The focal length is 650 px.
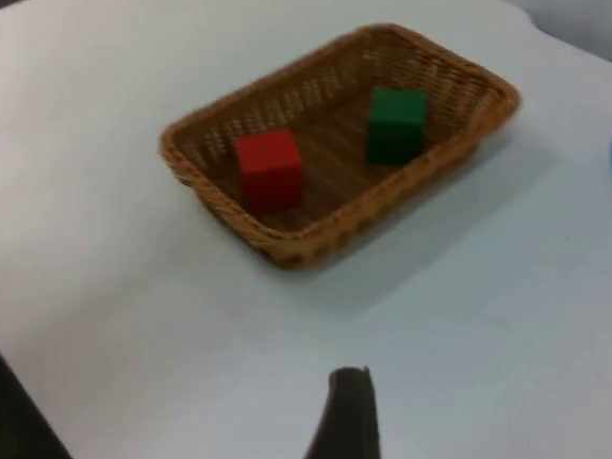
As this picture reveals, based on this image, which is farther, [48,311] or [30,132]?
[30,132]

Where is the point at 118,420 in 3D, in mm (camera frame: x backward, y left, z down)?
(-452, 130, 133)

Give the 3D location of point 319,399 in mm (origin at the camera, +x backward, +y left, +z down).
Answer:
(-458, -10, 121)

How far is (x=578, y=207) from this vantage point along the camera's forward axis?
1.897ft

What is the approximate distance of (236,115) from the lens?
1.981 ft

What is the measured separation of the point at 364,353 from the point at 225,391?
0.348ft

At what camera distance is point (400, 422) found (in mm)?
445

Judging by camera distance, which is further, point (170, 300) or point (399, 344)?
point (170, 300)

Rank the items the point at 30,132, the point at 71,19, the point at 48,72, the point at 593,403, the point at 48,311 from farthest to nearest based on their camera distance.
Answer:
the point at 71,19 > the point at 48,72 > the point at 30,132 > the point at 48,311 > the point at 593,403

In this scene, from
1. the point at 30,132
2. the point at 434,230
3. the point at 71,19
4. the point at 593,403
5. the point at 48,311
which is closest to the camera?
the point at 593,403

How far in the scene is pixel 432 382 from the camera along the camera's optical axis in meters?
0.47

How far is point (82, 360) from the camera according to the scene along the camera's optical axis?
0.48 meters

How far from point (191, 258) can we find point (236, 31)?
0.36m

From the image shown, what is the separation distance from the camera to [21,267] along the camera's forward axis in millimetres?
549

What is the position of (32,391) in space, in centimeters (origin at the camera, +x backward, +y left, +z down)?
(-46.9, 19.7, 11.7)

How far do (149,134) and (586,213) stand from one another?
42.3 centimetres

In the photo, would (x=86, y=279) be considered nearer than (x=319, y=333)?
No

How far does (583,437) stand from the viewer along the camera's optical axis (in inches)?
17.13

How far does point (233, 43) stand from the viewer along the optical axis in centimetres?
77.6

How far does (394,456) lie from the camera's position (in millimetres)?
429

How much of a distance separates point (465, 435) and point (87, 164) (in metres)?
0.43

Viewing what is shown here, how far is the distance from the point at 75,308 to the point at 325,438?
1.539ft

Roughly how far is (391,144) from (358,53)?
0.436 feet
